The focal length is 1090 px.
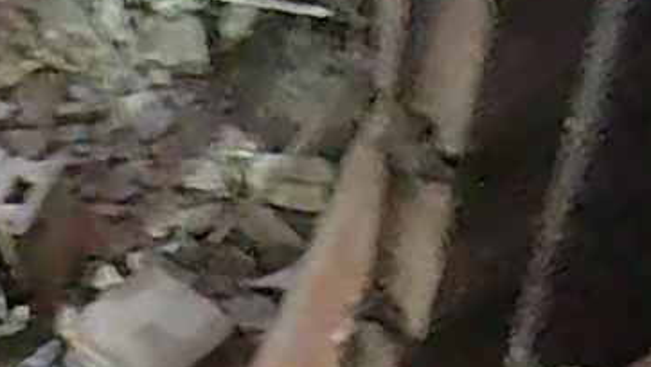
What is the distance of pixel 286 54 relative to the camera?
2.392 m

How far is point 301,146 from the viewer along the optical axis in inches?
79.34

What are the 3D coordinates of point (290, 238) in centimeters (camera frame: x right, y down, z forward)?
(-6.2, 9.6, 190.8)

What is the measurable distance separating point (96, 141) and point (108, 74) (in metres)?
0.187

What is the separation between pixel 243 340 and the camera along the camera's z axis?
71.81 inches

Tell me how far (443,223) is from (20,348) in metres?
1.185

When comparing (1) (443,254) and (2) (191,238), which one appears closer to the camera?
(1) (443,254)

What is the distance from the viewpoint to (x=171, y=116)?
2156 millimetres

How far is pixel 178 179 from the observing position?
2066 millimetres

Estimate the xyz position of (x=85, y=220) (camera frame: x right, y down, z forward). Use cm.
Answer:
(-42.7, 6.6, 192.4)

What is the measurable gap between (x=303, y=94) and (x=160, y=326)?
0.565 metres

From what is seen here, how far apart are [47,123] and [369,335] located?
1264 mm

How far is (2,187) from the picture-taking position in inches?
72.31

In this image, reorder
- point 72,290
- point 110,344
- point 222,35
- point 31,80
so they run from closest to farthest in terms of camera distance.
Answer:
point 110,344 → point 72,290 → point 31,80 → point 222,35

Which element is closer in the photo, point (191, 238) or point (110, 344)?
point (110, 344)

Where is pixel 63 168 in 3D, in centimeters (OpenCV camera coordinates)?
(-49.0, -2.9, 202.5)

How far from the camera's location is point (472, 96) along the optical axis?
71.5 centimetres

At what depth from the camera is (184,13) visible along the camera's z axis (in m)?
2.357

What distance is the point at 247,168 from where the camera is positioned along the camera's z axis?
81.05 inches

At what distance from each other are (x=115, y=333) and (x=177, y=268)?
0.250 meters

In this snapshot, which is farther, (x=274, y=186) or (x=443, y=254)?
(x=274, y=186)

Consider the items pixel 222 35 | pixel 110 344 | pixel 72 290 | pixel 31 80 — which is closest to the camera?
pixel 110 344

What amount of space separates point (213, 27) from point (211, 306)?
2.487ft
